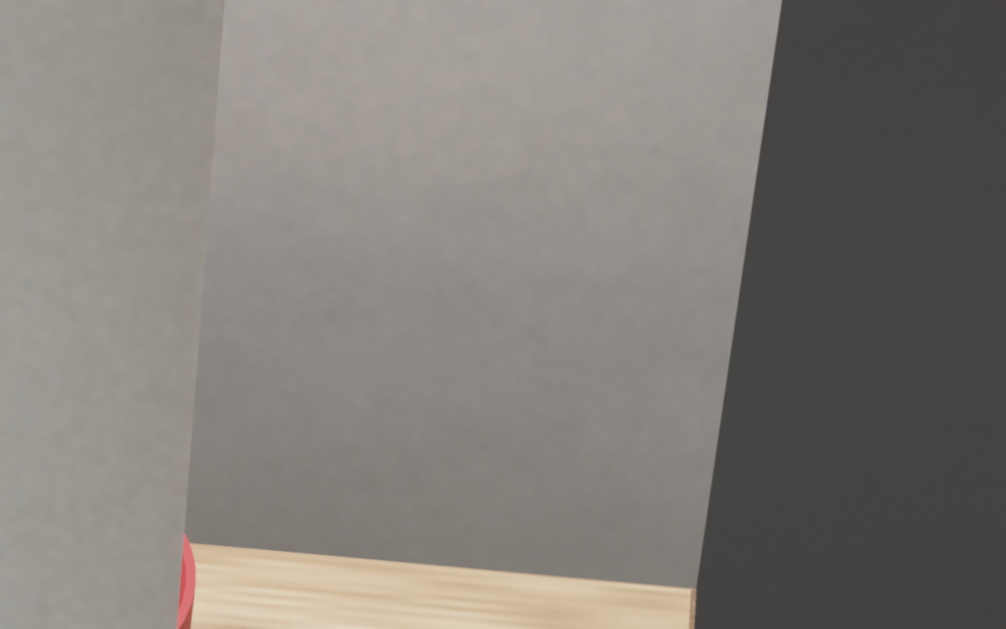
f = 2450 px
What's the depth to the spot at pixel (390, 93)?
(a) 141.4 inches (b) 16.7 inches (c) 34.0 inches (d) 69.4 inches
=> (c) 34.0 inches
how far the spot at pixel (39, 482) from the spot at pixel (64, 134)
(a) 2.6 inches (b) 1.5 inches
=> (a) 2.6 inches
From where this photo was taken, how far away is the spot at pixel (39, 482)?
(a) 14.0 inches (b) 60.3 inches (c) 29.1 inches
=> (a) 14.0 inches
Which is at a greater distance from the camera, the spot at pixel (20, 421) or the spot at pixel (181, 605)?
(a) the spot at pixel (181, 605) (b) the spot at pixel (20, 421)
=> (a) the spot at pixel (181, 605)
The spot at pixel (236, 429) is less than 20 inches from camera, true?
(a) No (b) Yes
=> (a) No
I need the depth offset of the spot at pixel (959, 208) relative to the spot at pixel (64, 134), please.
(a) 235.1 inches (b) 66.2 inches (c) 101.0 inches (d) 154.1 inches
=> (b) 66.2 inches
